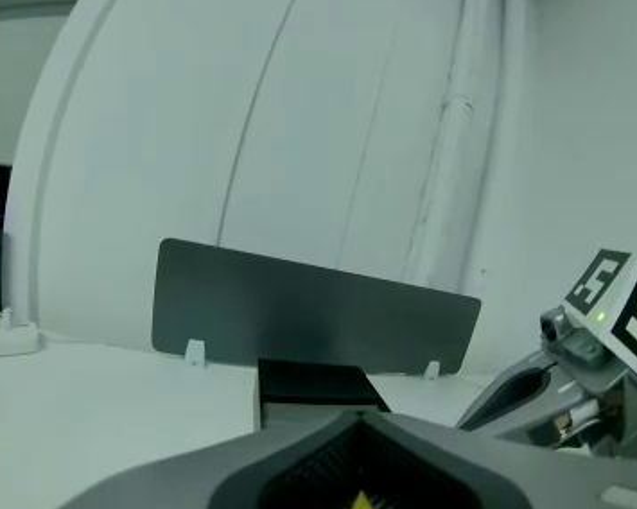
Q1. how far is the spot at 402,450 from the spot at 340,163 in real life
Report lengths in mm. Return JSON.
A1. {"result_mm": 691}

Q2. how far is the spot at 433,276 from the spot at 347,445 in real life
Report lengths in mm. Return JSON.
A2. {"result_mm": 666}

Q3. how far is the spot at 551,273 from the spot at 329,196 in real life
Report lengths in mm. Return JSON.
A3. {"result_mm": 756}

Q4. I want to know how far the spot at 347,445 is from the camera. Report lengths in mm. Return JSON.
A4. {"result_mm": 87}

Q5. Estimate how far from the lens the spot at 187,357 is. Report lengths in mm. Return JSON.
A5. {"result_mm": 520}

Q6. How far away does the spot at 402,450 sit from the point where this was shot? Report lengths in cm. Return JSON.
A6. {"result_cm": 7}

